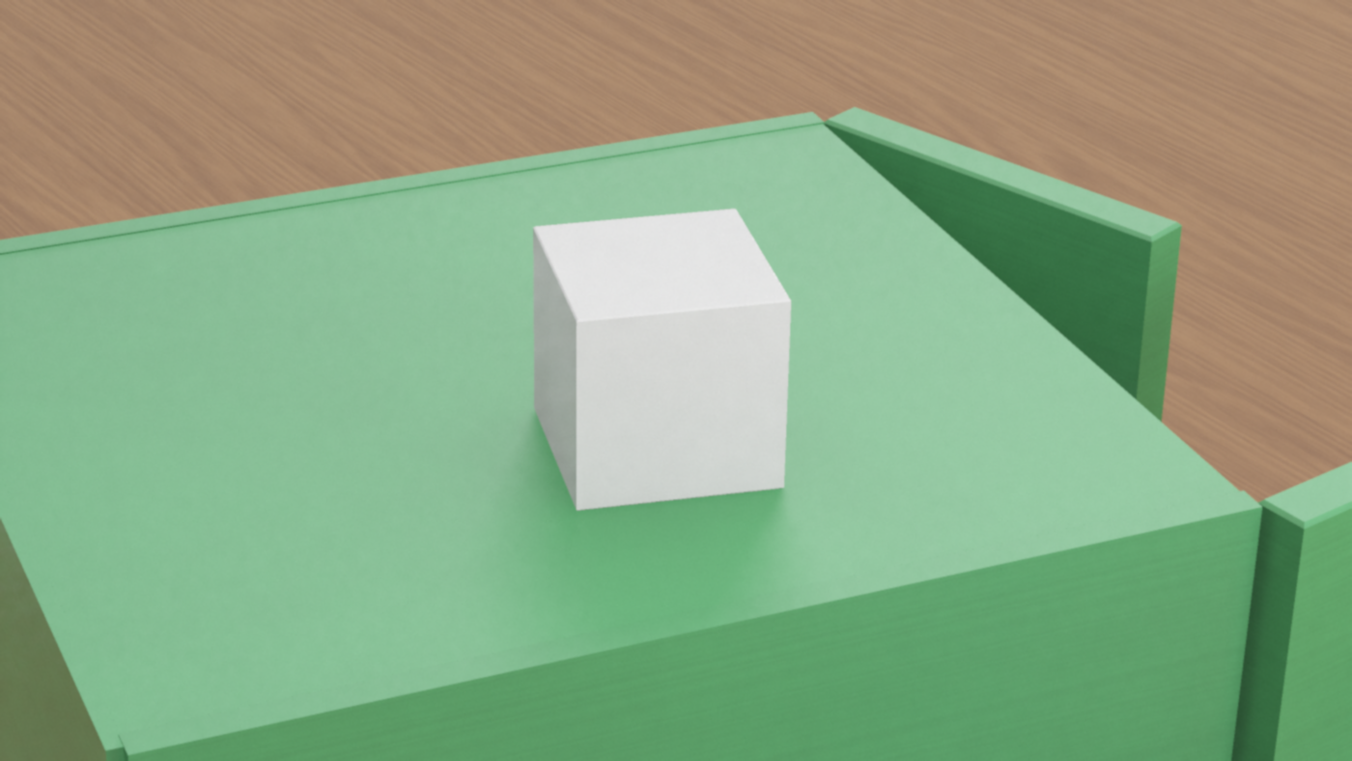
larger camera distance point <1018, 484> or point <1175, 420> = point <1175, 420>
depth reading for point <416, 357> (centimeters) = 74.7
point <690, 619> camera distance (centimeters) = 64.7
